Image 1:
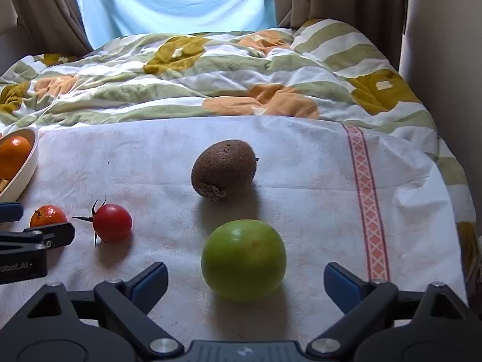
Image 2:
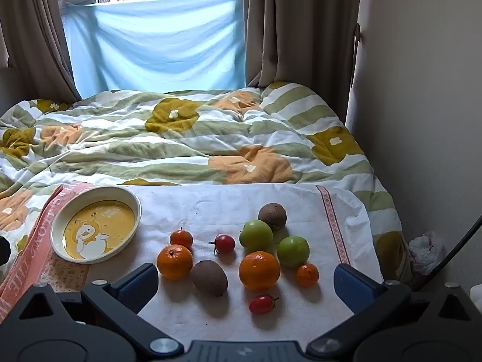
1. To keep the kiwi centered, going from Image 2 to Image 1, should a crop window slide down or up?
Up.
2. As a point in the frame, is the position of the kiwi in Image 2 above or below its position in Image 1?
Below.
